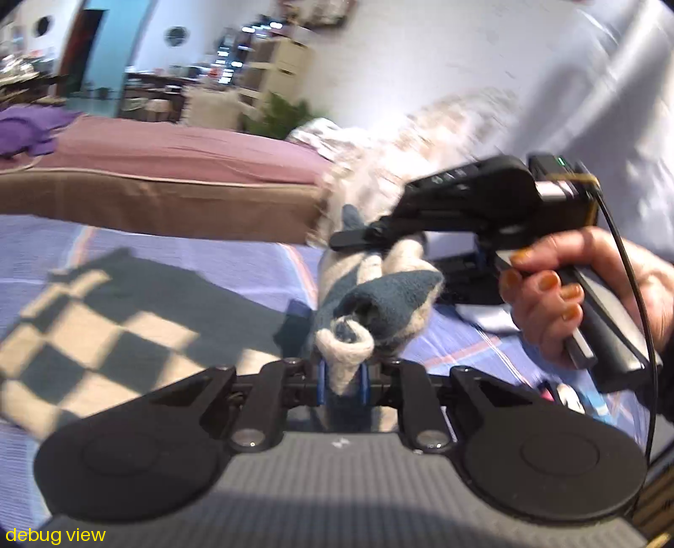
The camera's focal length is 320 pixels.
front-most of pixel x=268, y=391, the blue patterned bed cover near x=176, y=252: Pixel x=268, y=391
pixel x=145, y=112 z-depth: 3.300 m
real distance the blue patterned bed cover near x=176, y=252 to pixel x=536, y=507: 0.433 m
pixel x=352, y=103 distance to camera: 1.746 m
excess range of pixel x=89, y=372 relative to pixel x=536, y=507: 0.136 m
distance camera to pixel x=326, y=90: 1.925 m
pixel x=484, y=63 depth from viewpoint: 1.161 m
